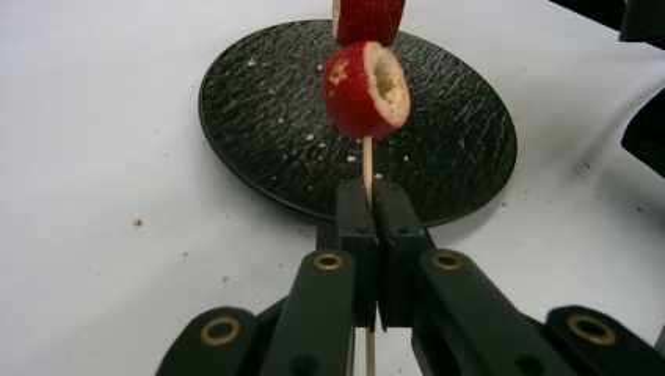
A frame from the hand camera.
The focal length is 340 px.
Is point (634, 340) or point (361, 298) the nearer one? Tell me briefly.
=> Pretty sure it's point (634, 340).
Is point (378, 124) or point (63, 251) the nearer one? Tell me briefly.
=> Pretty sure it's point (378, 124).
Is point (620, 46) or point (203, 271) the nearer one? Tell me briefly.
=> Pretty sure it's point (203, 271).
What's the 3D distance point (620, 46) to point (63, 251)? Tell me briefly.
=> The distance is about 22 inches.
